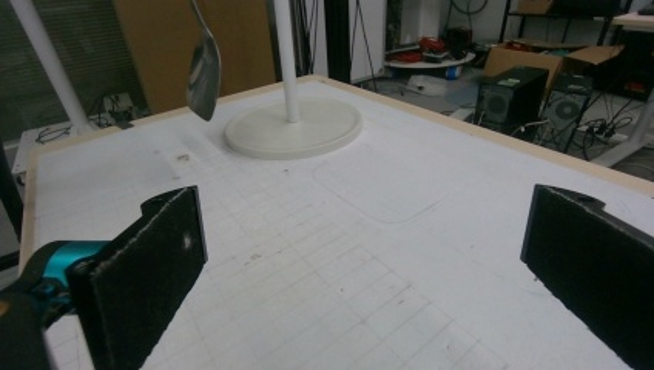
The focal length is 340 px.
The distance from the camera to the surface at x=491, y=174 is 0.38 m.
From the viewpoint of this photo, the surface at x=386, y=19 is 2.49 m away.
The vector from the surface at x=477, y=36 to the surface at x=293, y=349 has a length of 3.50 m.
